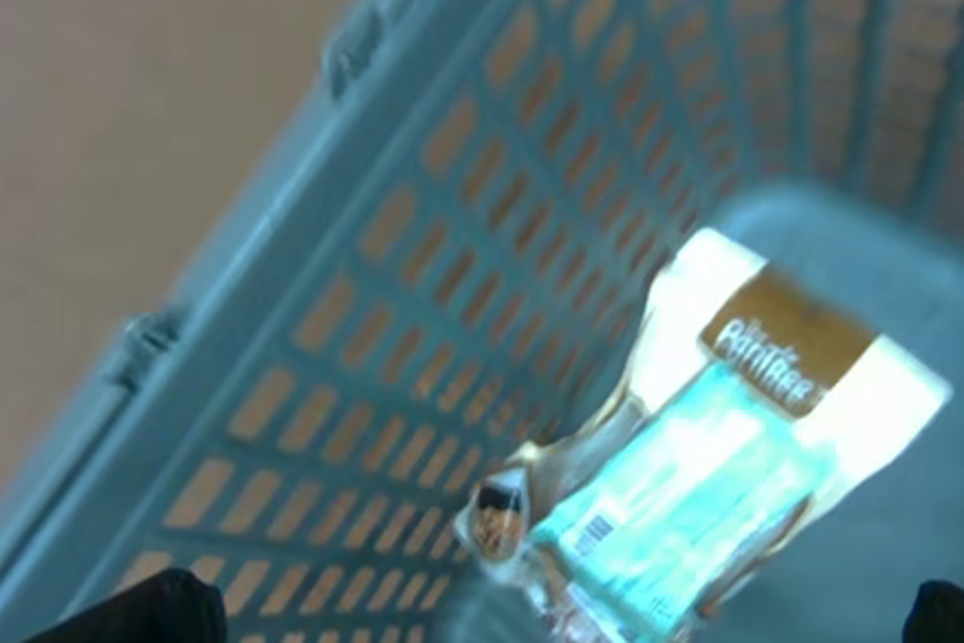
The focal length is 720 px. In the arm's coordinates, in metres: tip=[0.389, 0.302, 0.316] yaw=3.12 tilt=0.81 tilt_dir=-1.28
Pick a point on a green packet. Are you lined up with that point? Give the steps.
Green packet: at (683, 503)
Spot straight below the gripper: (733, 591)
Error right in the picture: about -0.017 m
Error up in the picture: about 0.040 m
Picture right, in the arm's axes = (cos(yaw), sin(yaw)) = (cos(3.12), sin(3.12)) = (-1.000, 0.022)
Picture up, in the arm's axes = (-sin(yaw), cos(yaw)) = (-0.022, -1.000)
Move = error right * picture right + error up * picture up = -0.017 * (-1.000, 0.022) + 0.040 * (-0.022, -1.000) = (0.016, -0.040) m
Goal = tip + move = (0.389, 0.302) + (0.016, -0.040) = (0.405, 0.262) m
Length of the move = sqrt(0.016^2 + (-0.040)^2) = 0.043 m
Lined up (within 0.02 m)? 0.043 >= 0.02, so no
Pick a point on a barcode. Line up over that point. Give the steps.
Barcode: at (595, 531)
Spot straight below the gripper: (733, 591)
Error right in the picture: about -0.059 m
Error up in the picture: about 0.027 m
Picture right, in the arm's axes = (cos(yaw), sin(yaw)) = (cos(3.12), sin(3.12)) = (-1.000, 0.022)
Picture up, in the arm's axes = (-sin(yaw), cos(yaw)) = (-0.022, -1.000)
Move = error right * picture right + error up * picture up = -0.059 * (-1.000, 0.022) + 0.027 * (-0.022, -1.000) = (0.058, -0.028) m
Goal = tip + move = (0.389, 0.302) + (0.058, -0.028) = (0.447, 0.274) m
Length of the move = sqrt(0.058^2 + (-0.028)^2) = 0.064 m
Lined up before the move (within 0.02 m)? 0.064 >= 0.02, so no
